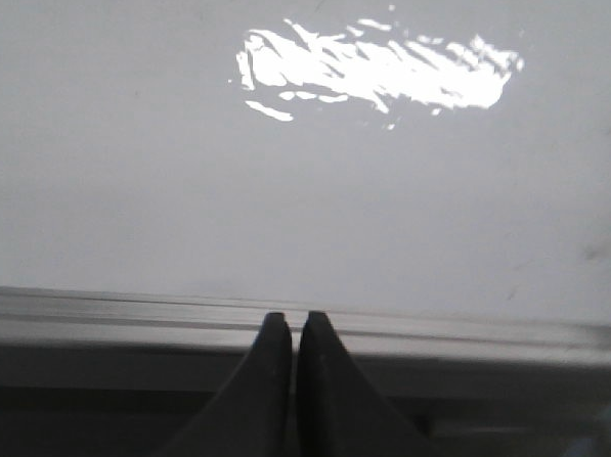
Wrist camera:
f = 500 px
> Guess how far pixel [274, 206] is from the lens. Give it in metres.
The camera sees pixel [274, 206] at a depth of 0.205 m.
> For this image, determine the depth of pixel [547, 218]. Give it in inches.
In this image, the depth of pixel [547, 218] is roughly 9.2 in.
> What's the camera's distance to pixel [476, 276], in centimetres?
Looking through the camera, pixel [476, 276] is about 22.3 cm away.
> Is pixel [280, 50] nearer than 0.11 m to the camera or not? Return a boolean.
false
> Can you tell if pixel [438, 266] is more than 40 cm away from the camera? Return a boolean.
false
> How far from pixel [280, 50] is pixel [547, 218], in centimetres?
The segment joining pixel [547, 218] and pixel [280, 50] has a length of 14.2 cm.
